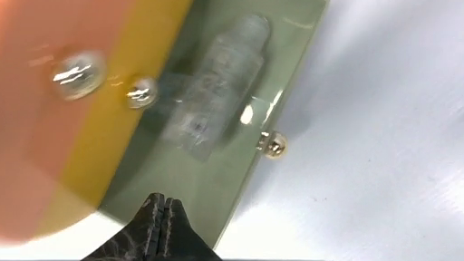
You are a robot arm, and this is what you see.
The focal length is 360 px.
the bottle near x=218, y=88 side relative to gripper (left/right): right
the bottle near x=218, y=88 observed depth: 25.8 cm
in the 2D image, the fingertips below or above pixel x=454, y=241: above
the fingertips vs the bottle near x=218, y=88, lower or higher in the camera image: lower
